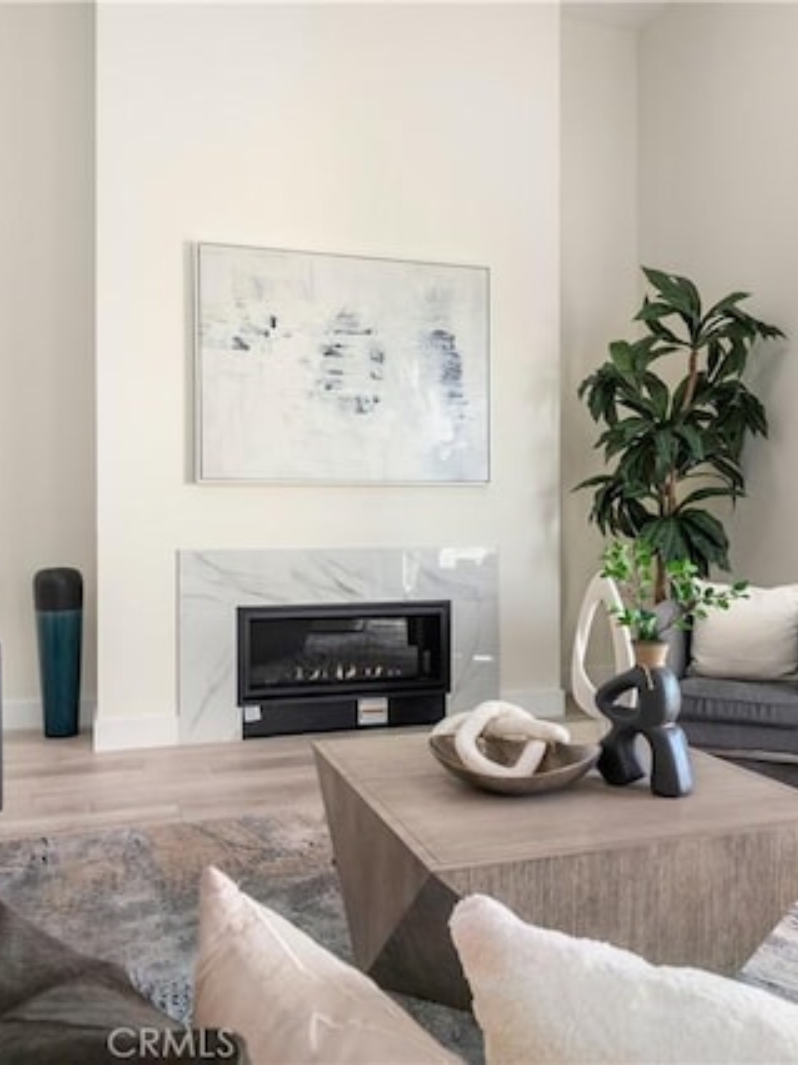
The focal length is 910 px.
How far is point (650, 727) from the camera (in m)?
2.055
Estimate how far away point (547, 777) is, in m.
2.043
